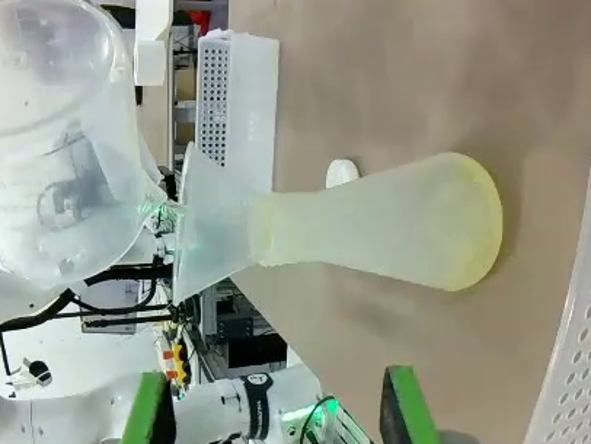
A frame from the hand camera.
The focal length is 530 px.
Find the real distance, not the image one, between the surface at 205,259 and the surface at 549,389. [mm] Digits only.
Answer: 203
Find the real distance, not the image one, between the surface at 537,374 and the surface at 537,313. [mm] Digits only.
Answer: 43
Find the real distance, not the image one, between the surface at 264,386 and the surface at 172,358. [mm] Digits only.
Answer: 1298
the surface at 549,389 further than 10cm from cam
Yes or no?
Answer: yes
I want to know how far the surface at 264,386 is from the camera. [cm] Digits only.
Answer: 92.7
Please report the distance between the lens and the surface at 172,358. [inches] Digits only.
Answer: 83.1
